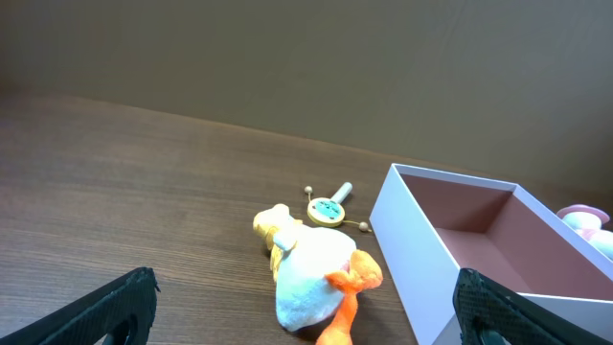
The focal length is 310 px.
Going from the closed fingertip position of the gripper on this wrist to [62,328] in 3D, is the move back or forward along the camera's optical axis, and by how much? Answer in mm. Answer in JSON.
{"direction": "back", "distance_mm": 35}

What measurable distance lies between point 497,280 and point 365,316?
0.646 feet

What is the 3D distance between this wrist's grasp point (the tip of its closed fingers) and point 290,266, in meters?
0.162

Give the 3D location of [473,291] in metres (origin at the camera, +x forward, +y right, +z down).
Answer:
(0.085, 0.046, 0.033)

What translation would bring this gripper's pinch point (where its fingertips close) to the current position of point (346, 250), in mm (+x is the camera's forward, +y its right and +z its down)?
(155, 32, 29)

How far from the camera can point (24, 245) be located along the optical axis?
277 mm

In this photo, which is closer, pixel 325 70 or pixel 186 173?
pixel 186 173

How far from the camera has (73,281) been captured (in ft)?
0.848

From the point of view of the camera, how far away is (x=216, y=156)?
486 mm

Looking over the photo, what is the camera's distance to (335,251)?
0.246 metres

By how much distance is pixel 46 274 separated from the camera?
258mm

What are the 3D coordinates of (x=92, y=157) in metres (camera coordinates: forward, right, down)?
(0.412, -0.288, -0.020)

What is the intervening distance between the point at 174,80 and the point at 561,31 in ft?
2.248

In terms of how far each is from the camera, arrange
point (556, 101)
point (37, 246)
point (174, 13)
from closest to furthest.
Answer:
1. point (37, 246)
2. point (174, 13)
3. point (556, 101)

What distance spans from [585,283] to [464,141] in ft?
1.214

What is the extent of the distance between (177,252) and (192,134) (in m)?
0.274

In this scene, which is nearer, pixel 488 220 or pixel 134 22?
pixel 488 220

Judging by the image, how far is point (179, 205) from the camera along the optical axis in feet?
1.213

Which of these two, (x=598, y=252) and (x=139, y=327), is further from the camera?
(x=598, y=252)

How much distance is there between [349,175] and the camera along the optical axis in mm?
529

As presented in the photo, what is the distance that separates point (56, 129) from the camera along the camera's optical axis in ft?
1.480

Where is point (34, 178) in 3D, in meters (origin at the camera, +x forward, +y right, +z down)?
(0.353, -0.313, 0.007)

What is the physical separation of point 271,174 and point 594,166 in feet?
2.386

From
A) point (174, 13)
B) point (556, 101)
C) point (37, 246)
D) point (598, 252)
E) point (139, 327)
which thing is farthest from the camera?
point (556, 101)

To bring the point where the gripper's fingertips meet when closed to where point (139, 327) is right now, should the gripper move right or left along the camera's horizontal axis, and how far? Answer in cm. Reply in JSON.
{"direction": "left", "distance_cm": 4.6}

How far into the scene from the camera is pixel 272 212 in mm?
321
